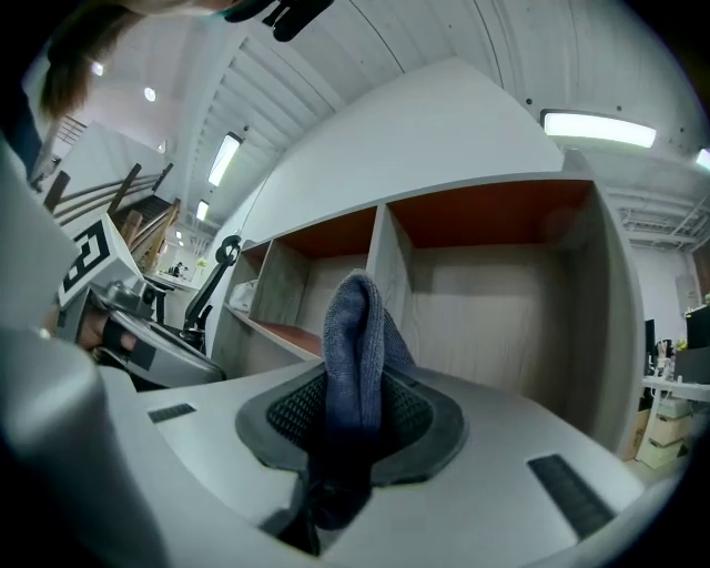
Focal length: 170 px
- How far does pixel column 210, row 230 lie from the point of view of this shot?
- 332.6 centimeters or so.
- distance from camera to pixel column 338, row 313?
- The depth is 9.6 centimeters.
- Which of pixel column 508, row 317 and pixel column 475, row 149 is the camera farther from?
- I think pixel column 475, row 149.
- Does pixel column 489, row 379 lie farther from the camera than pixel column 308, row 297? Return a boolean.
- false
- What is the direct line distance between pixel column 308, row 297 and pixel column 508, row 317?
- Close to 42.7 centimeters.
- Tell me how far it is between pixel column 338, row 313 and pixel column 210, row 230.
- Around 502.8 centimeters.
- Measure the straight-line distance from pixel column 475, row 149 to pixel column 489, row 379.
- Somewhere around 45.9 centimeters.
